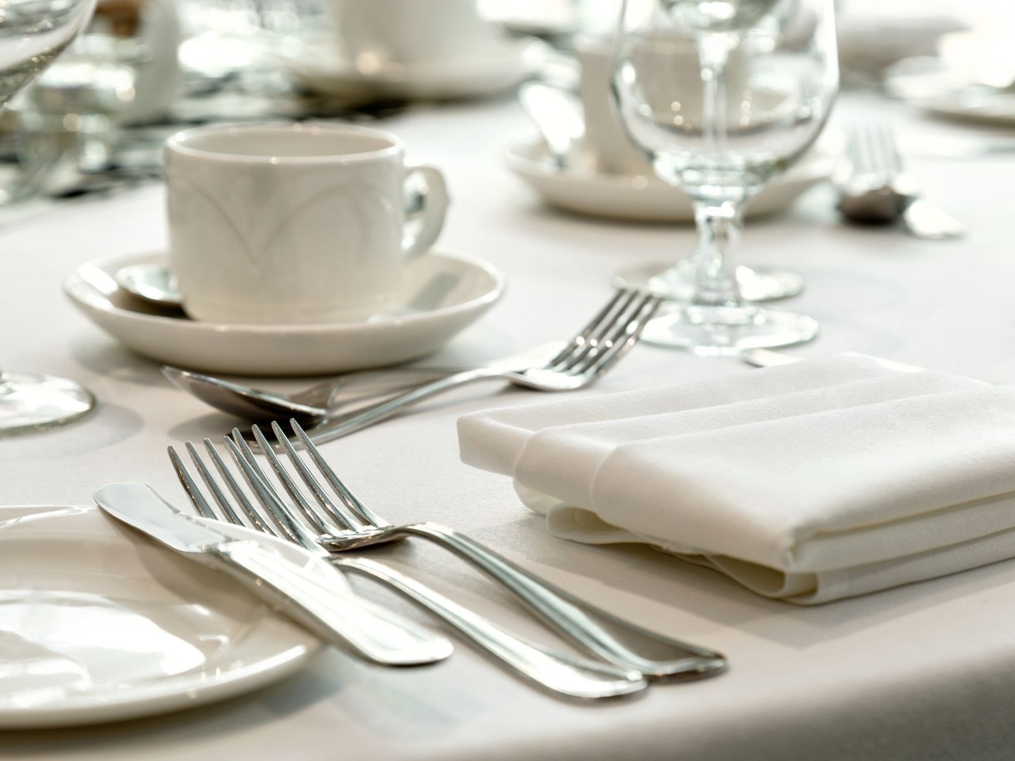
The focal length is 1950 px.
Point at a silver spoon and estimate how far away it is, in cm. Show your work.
Position in the image: (330, 389)
Edge pixels: (172, 382), (563, 345)
Span in the image = sqrt((563 - 172)^2 + (382 - 345)^2) = 393 px
True span: about 13.1 cm
Distance from the camera = focal length * true span / span in the image = 1950 * 13.1 / 393 = 65.0 cm
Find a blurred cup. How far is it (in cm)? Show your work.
Position in the image: (294, 221)
Edge pixels: (170, 226), (442, 215)
Span in the image = sqrt((442 - 170)^2 + (226 - 215)^2) = 272 px
True span: about 10.0 cm
Distance from the camera = focal length * true span / span in the image = 1950 * 10.0 / 272 = 71.7 cm
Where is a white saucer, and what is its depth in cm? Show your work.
Position in the image: (294, 348)
Edge pixels: (91, 321), (502, 293)
Span in the image = sqrt((502 - 91)^2 + (321 - 293)^2) = 412 px
True span: about 14.8 cm
Distance from the camera = focal length * true span / span in the image = 1950 * 14.8 / 412 = 70.0 cm
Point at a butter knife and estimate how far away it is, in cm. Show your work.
Position in the image: (276, 579)
Edge pixels: (98, 491), (441, 658)
Span in the image = sqrt((441 - 98)^2 + (658 - 491)^2) = 381 px
True span: about 9.3 cm
Distance from the camera = focal length * true span / span in the image = 1950 * 9.3 / 381 = 47.6 cm
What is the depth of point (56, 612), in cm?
49.3
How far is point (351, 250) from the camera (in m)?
0.72
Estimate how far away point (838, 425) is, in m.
0.56
